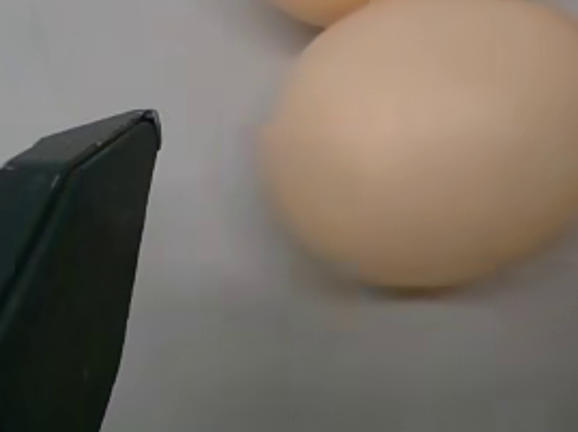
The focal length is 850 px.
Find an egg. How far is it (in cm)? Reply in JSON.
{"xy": [441, 134], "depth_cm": 9.6}
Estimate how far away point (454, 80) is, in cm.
9.8
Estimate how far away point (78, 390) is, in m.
0.073
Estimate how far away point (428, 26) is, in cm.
10.2
